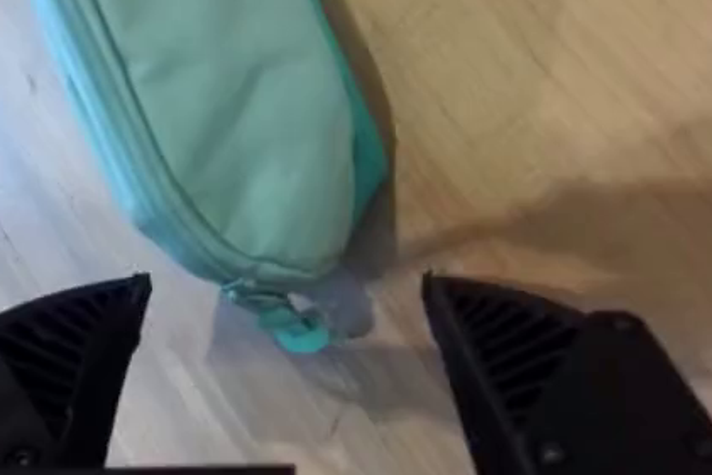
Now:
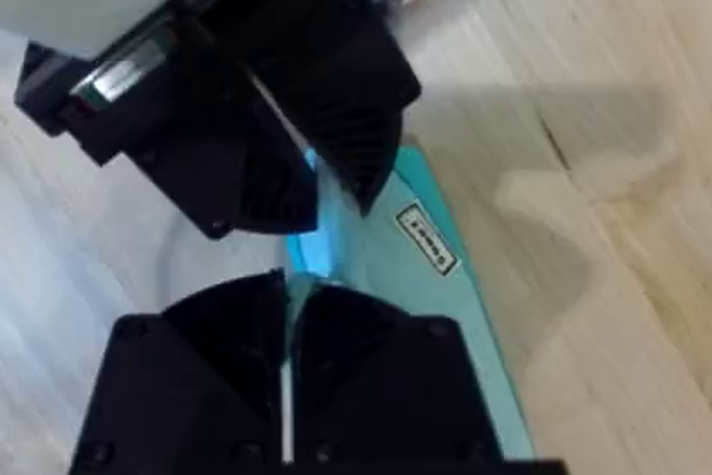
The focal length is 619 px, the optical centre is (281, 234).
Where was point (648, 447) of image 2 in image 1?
[568, 35]
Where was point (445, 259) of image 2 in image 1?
out of view
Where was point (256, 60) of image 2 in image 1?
out of view
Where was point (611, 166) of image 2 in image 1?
out of view
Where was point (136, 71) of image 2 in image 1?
out of view
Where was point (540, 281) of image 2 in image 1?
out of view
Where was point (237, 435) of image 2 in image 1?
on the gripper
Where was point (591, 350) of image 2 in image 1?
out of view
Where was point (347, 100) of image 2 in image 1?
out of view
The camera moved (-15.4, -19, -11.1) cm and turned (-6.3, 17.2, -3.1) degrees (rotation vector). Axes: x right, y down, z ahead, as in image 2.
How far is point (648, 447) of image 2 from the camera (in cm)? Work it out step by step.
Match in image 1: (568, 35)
Lens distortion: small
With the camera's turn undone = (568, 35) rotated by (6.3, -17.2, 3.1) degrees = (382, -11)
Disparity in y = -11 - 447 = -458 px
Pixels from centre = -11 - 234 = -245 px
Depth = (focal length * move down - pixels from centre * move ahead) / disparity = (619 * (-19) - (-245) * (-11.1)) / (-458) = (-11761 - 2719.5) / (-458) = -14480.5 / (-458) = 31.6 cm
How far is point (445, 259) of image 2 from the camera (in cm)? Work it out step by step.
Match in image 1: out of view, so can't triangulate
Depth by eye ~ 27.0 cm
